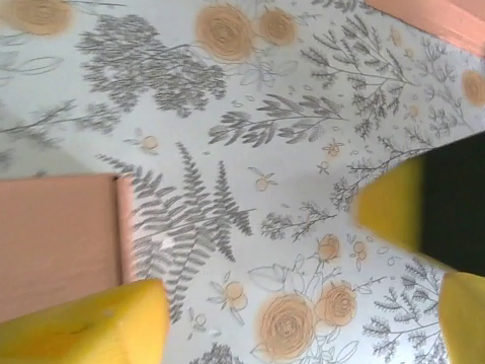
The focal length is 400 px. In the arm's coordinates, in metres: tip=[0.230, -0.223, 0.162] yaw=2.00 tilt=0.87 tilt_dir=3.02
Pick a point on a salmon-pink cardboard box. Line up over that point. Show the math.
Salmon-pink cardboard box: pixel (51, 236)
Where the gripper would land: (161, 274)
Error right in the image: about -0.054 m
Error up in the image: about 0.018 m
Image right, in the arm's axes = (cos(yaw), sin(yaw)) = (cos(2.00), sin(2.00)) = (-0.416, 0.909)
Image up, in the arm's axes = (-sin(yaw), cos(yaw)) = (-0.909, -0.416)
Move = error right * image right + error up * image up = -0.054 * (-0.416, 0.909) + 0.018 * (-0.909, -0.416) = (0.006, -0.057) m
Target = tip + move = (0.230, -0.223) + (0.006, -0.057) = (0.236, -0.280) m
Distance to move = sqrt(0.006^2 + (-0.057)^2) = 0.057 m
Lined up already (within 0.02 m)? 0.057 >= 0.02, so no
